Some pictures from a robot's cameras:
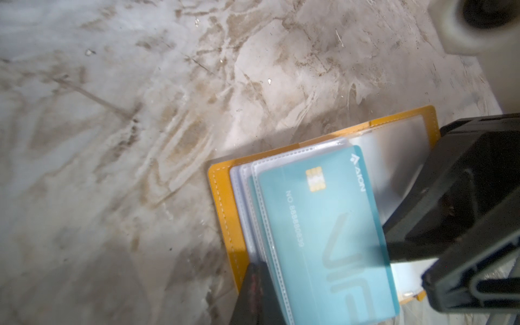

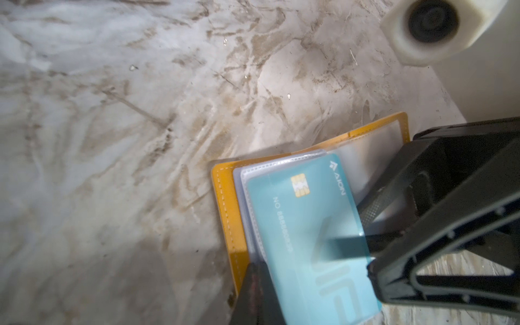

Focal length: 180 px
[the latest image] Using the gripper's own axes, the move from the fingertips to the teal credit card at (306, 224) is 1.1 inches to the right, 0.9 inches up and 0.4 inches forward.
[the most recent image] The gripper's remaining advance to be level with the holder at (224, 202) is 0.7 inches.
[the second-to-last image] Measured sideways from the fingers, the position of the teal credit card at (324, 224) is 1.4 inches to the right.
